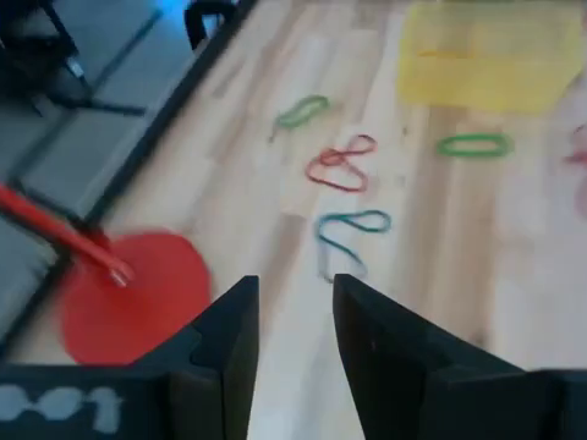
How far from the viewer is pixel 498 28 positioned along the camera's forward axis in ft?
1.708

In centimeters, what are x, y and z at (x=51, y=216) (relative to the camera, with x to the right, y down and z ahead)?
(-19.0, -0.2, 29.7)

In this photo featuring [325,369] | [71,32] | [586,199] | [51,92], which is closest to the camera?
[325,369]

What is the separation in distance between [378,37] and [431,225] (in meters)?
0.338

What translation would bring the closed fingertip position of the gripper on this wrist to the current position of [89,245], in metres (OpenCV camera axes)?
(-0.166, 0.000, 0.197)

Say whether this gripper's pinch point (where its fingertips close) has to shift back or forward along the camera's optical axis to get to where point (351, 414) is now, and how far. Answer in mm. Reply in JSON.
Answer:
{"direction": "forward", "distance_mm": 196}

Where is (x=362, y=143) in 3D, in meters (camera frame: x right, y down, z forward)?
(0.079, -0.089, 0.471)

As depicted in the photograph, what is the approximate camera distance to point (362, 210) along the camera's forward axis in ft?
1.365

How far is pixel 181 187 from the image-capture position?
464mm

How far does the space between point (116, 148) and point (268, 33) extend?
139.5cm

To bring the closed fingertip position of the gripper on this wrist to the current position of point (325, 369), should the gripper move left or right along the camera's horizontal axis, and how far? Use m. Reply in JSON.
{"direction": "right", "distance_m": 0.025}

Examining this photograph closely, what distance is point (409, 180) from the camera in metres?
0.431

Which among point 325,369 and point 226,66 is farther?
point 226,66

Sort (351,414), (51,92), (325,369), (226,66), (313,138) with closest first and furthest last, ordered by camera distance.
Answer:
(351,414) → (325,369) → (313,138) → (226,66) → (51,92)

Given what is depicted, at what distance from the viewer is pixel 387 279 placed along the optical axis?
36.9 centimetres

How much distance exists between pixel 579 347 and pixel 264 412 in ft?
0.814

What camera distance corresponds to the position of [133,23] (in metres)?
2.469

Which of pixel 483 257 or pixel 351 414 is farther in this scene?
pixel 483 257

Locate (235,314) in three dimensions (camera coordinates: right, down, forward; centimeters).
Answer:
(-1.2, 1.9, 7.9)

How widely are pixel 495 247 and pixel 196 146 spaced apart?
356mm

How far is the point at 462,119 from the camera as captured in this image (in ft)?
1.558

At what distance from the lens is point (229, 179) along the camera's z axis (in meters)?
0.463

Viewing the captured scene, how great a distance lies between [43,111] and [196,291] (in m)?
2.143

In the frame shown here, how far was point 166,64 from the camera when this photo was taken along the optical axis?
214.3 cm

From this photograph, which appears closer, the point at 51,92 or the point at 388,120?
the point at 388,120

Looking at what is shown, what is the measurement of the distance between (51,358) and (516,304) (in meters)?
0.418

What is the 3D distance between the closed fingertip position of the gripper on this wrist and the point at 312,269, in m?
0.275
